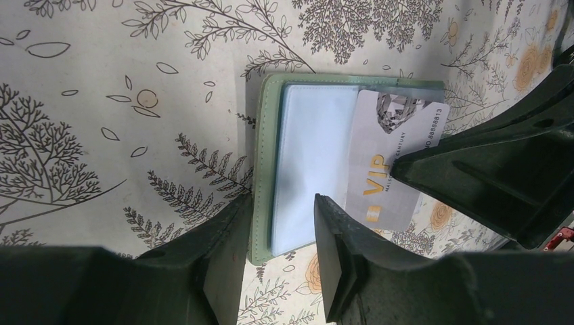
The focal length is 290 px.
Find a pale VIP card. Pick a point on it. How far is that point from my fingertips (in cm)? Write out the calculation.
Where the fingertips would meet: at (284, 202), depth ≈ 14.9 cm
Pale VIP card: at (399, 122), depth ≈ 17.0 cm
Ahead = object depth − fingertip depth = 17.0 − 14.9 = 2.1 cm
Right of the fingertips ≈ 6.7 cm
Down from the fingertips ≈ -4.4 cm
Distance = √(ahead² + right² + down²) = √(2.1² + 6.7² + (-4.4)²) = 8.3 cm
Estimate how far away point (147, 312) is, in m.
0.04
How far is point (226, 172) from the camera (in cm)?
14.1
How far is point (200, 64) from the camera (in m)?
0.12
